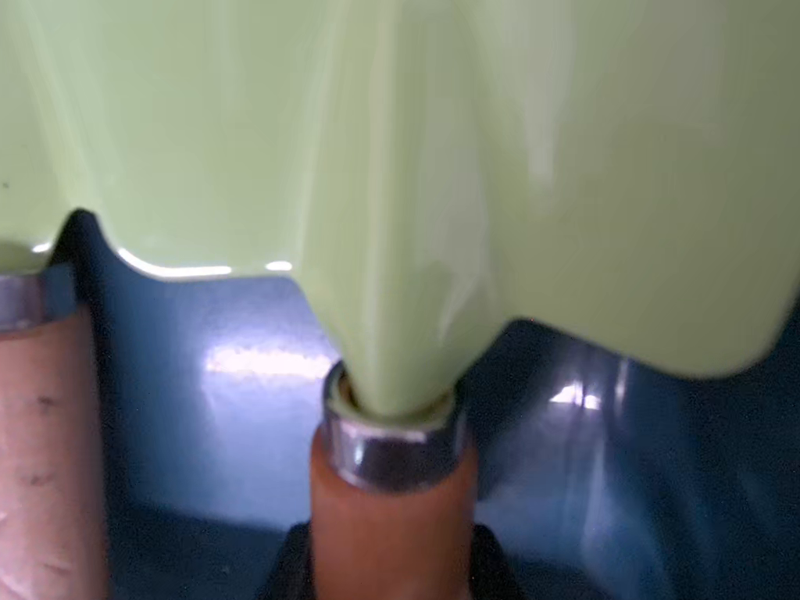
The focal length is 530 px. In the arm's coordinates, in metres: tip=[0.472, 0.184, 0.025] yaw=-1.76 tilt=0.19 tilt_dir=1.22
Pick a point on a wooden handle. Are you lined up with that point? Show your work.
Wooden handle: pixel (14, 383)
Going straight down, the gripper lands at: (388, 545)
Offset right in the image ≈ -0.058 m
Offset up in the image ≈ 0.032 m
Image right, in the arm's axes = (cos(yaw), sin(yaw)) = (cos(-1.76), sin(-1.76)) = (-0.188, -0.982)
Image up, in the arm's axes = (-sin(yaw), cos(yaw)) = (0.982, -0.188)
Move = offset right · image right + offset up · image up = -0.058 · (-0.188, -0.982) + 0.032 · (0.982, -0.188) = (0.042, 0.051) m
Goal = tip + move = (0.472, 0.184) + (0.042, 0.051) = (0.514, 0.235) m
Length of the move = √(0.042² + 0.051²) = 0.066 m
Lined up (within 0.02 m)? 0.066 ≥ 0.02, so no
